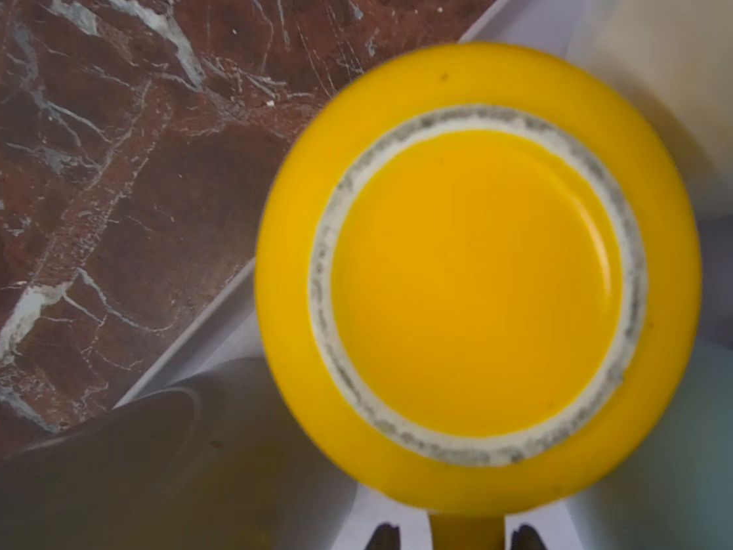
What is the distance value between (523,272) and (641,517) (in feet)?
0.218

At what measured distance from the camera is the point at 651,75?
84 millimetres

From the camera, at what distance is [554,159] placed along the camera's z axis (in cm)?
6.2

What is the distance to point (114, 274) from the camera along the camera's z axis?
19.9 centimetres

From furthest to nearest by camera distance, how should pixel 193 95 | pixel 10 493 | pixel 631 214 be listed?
pixel 193 95 > pixel 10 493 > pixel 631 214

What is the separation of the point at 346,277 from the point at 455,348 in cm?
2.0

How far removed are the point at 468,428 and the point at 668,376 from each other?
0.034 meters

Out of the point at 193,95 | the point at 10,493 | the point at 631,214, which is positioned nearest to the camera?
the point at 631,214

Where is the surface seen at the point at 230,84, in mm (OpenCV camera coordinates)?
(-50, -68, 186)

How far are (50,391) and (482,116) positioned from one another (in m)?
0.212

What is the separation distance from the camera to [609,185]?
0.061 metres

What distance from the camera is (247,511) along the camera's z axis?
111 millimetres

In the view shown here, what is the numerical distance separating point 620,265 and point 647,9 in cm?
5.5

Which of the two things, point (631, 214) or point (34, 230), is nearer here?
point (631, 214)

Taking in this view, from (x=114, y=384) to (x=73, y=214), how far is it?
2.58 inches

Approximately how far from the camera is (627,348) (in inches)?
2.39

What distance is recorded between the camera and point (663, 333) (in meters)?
0.062

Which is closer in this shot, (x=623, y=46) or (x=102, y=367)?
(x=623, y=46)

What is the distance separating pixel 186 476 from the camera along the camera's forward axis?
0.347 feet

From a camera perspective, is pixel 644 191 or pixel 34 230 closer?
pixel 644 191

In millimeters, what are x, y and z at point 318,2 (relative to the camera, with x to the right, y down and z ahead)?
(-16, -96, 177)

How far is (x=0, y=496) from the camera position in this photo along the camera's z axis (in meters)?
0.087

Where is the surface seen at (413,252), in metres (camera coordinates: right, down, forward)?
(0.008, -0.003, 0.069)
